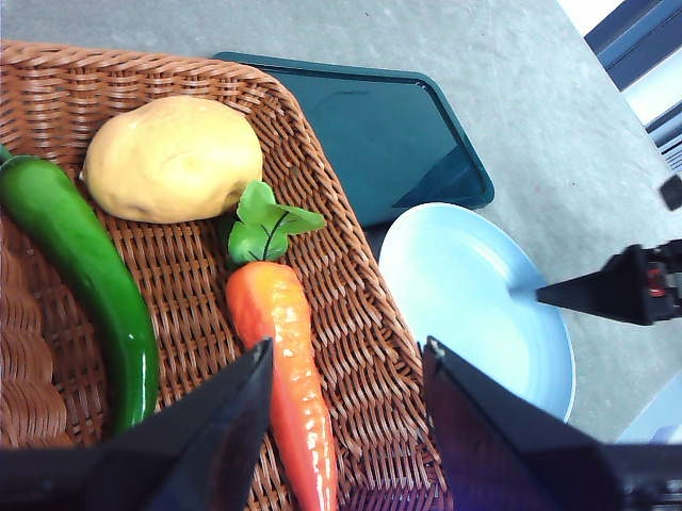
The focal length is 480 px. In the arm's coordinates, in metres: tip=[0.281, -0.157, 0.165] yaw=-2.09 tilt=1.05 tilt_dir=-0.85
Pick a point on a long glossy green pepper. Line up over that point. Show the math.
Long glossy green pepper: at (91, 282)
Spot straight below the gripper: (197, 461)
Offset right in the picture: about -0.070 m
Offset up in the picture: about 0.062 m
Picture right, in the arm's axes = (cos(yaw), sin(yaw)) = (cos(-2.09), sin(-2.09)) = (-0.496, -0.868)
Picture up, in the arm's axes = (-sin(yaw), cos(yaw)) = (0.868, -0.496)
Move = offset right * picture right + offset up * picture up = -0.070 * (-0.496, -0.868) + 0.062 * (0.868, -0.496) = (0.089, 0.030) m
Target = tip + move = (0.281, -0.157) + (0.089, 0.030) = (0.370, -0.127) m
Length of the move = sqrt(0.089^2 + 0.030^2) = 0.094 m
Lined up already (within 0.02 m)? 0.094 >= 0.02, so no
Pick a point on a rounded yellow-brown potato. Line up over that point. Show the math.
Rounded yellow-brown potato: at (174, 158)
Spot straight below the gripper: (197, 461)
Offset right in the picture: about -0.053 m
Offset up in the picture: about 0.123 m
Picture right, in the arm's axes = (cos(yaw), sin(yaw)) = (cos(-2.09), sin(-2.09)) = (-0.496, -0.868)
Picture up, in the arm's axes = (-sin(yaw), cos(yaw)) = (0.868, -0.496)
Move = offset right * picture right + offset up * picture up = -0.053 * (-0.496, -0.868) + 0.123 * (0.868, -0.496) = (0.133, -0.015) m
Target = tip + move = (0.281, -0.157) + (0.133, -0.015) = (0.414, -0.172) m
Length of the move = sqrt(0.133^2 + (-0.015)^2) = 0.134 m
Lined up already (within 0.02 m)? 0.134 >= 0.02, so no
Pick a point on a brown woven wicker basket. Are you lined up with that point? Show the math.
Brown woven wicker basket: at (361, 320)
Spot straight below the gripper: (197, 461)
Offset right in the picture: about 0.068 m
Offset up in the picture: about 0.073 m
Picture right, in the arm's axes = (cos(yaw), sin(yaw)) = (cos(-2.09), sin(-2.09)) = (-0.496, -0.868)
Picture up, in the arm's axes = (-sin(yaw), cos(yaw)) = (0.868, -0.496)
Move = offset right * picture right + offset up * picture up = 0.068 * (-0.496, -0.868) + 0.073 * (0.868, -0.496) = (0.030, -0.095) m
Target = tip + move = (0.281, -0.157) + (0.030, -0.095) = (0.311, -0.252) m
Length of the move = sqrt(0.030^2 + (-0.095)^2) = 0.100 m
Lined up (within 0.02 m)? 0.100 >= 0.02, so no
